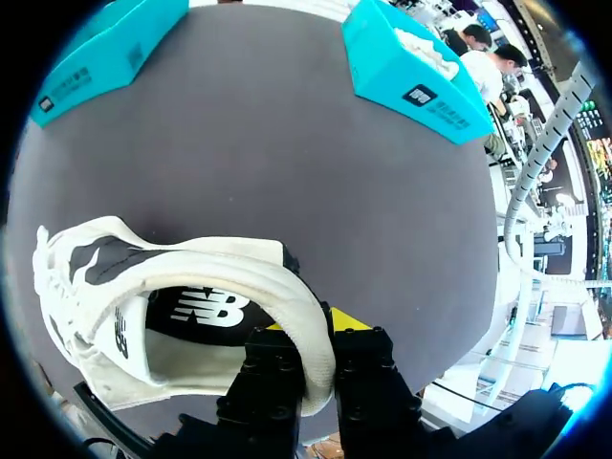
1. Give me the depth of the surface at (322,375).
Its depth is about 71 mm.
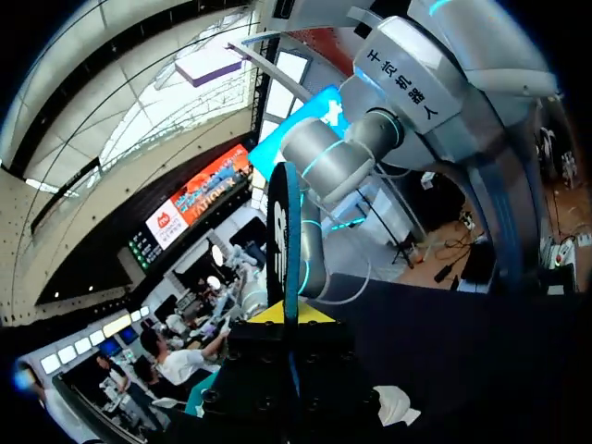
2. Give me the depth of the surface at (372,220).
Its depth is about 2126 mm.
